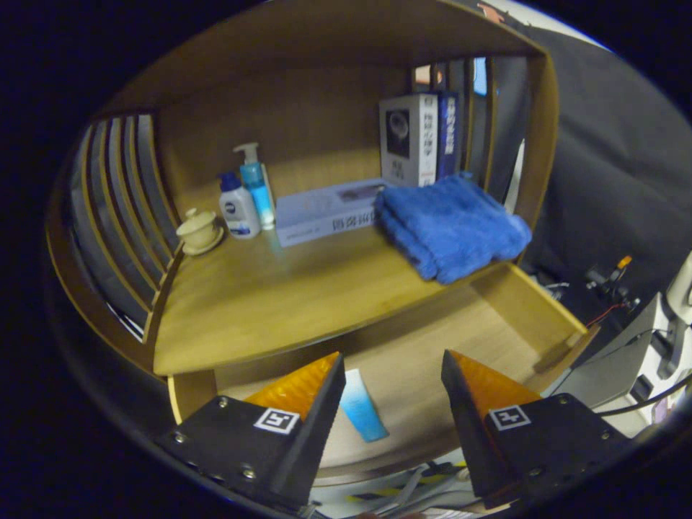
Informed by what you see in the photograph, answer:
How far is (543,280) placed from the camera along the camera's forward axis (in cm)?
104.6

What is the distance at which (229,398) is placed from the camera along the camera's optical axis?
0.240 ft

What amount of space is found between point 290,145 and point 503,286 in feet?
1.570

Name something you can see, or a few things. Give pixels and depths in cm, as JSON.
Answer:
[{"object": "wooden drawer", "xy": [542, 311], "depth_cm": 22.6}, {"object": "saucer", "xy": [202, 250], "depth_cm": 36.8}, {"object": "countertop", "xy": [274, 303], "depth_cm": 25.9}, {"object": "slim blue-and-white tube", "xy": [364, 404], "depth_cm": 23.5}, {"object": "flat box", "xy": [329, 213], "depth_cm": 36.9}, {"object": "folded blue towel", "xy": [452, 225], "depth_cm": 25.0}]

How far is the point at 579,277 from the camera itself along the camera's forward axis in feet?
2.175

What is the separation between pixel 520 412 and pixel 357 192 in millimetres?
447

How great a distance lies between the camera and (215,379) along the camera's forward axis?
0.905ft

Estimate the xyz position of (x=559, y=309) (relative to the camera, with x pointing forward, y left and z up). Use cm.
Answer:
(19.7, -26.1, -7.1)

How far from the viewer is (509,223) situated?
242 millimetres

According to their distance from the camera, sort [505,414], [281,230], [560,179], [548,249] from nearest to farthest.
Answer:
[505,414] → [281,230] → [560,179] → [548,249]

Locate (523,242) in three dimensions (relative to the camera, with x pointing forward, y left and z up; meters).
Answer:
(0.238, -0.223, 0.028)

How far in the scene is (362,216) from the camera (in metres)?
0.372

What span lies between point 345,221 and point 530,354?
373 mm

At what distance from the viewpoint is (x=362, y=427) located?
20.8 cm

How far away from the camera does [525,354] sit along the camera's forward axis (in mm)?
243

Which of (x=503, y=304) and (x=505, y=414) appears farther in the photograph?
(x=503, y=304)

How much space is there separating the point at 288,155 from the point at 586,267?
4.282ft

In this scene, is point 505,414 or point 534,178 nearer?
point 505,414
